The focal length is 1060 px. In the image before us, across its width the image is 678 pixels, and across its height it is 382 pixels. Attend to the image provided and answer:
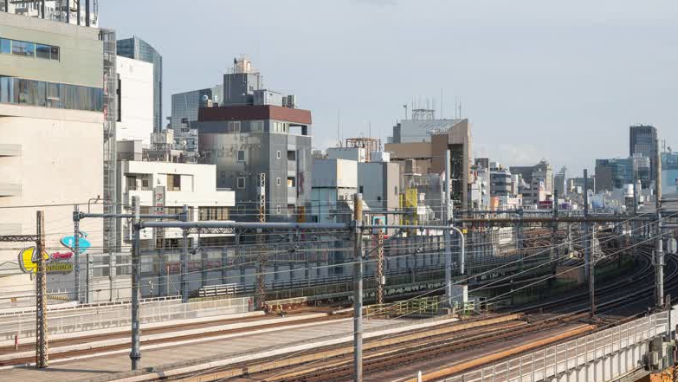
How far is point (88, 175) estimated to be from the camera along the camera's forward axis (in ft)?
228

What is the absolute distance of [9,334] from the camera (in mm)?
42108

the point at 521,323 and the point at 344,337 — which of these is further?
the point at 521,323

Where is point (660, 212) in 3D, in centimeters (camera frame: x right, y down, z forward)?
(1625, 109, 5309)

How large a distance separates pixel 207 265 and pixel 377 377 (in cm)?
4424

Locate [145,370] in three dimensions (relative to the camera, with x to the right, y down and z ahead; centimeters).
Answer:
(-604, 559, 3331)

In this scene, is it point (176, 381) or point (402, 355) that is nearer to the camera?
point (176, 381)

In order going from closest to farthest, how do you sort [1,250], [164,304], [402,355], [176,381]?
[176,381]
[402,355]
[164,304]
[1,250]

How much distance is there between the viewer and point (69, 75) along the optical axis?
221ft

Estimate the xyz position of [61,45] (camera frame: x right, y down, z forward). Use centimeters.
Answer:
(-1713, -897, 6656)

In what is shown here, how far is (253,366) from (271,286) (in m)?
36.8

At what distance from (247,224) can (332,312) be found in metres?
25.8

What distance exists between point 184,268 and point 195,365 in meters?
16.9

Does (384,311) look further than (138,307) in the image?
Yes

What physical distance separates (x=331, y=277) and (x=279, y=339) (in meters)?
28.6

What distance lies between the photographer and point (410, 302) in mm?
64682

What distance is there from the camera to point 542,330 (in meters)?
51.3

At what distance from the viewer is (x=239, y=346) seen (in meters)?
41.0

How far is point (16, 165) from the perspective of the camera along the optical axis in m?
65.1

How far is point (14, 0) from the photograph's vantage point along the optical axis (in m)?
67.7

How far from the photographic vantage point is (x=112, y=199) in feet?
263

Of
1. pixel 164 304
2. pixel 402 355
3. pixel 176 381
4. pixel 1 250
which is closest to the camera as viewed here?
pixel 176 381

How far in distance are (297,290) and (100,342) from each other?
22.9 metres
